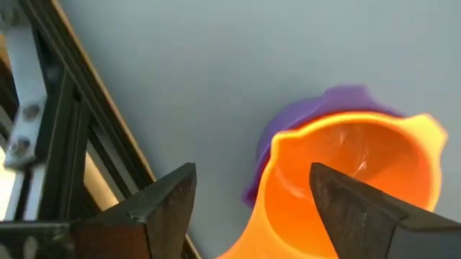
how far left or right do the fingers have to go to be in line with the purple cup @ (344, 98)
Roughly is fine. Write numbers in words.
Right fifty-six millimetres
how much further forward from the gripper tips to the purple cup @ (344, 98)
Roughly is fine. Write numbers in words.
Forty-one millimetres
